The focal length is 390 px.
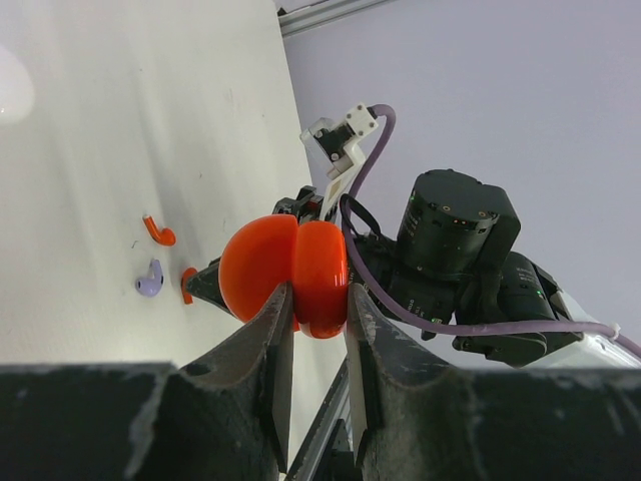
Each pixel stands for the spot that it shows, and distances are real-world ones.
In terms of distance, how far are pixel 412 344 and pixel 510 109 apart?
29.78 inches

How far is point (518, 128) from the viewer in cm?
72.2

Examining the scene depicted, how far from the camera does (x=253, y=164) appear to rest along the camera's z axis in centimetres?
52.8

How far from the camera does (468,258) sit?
0.252 metres

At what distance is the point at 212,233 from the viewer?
0.403 metres

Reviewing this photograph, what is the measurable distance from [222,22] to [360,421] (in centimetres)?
54.2

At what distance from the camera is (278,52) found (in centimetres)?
71.7

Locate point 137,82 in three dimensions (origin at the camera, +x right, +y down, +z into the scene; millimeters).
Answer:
(-161, -134, 330)

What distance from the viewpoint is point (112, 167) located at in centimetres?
28.8

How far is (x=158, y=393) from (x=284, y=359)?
0.255 feet

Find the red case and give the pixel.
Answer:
(291, 276)

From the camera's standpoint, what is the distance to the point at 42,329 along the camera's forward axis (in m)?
0.218

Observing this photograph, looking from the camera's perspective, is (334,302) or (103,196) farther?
(103,196)

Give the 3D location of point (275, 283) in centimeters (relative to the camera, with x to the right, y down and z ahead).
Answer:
(-2.0, 1.7, 15.2)

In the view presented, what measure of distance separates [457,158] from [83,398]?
0.794 metres

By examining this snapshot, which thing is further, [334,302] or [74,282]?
[74,282]

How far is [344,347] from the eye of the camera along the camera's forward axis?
0.792 m

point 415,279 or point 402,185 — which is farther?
point 402,185
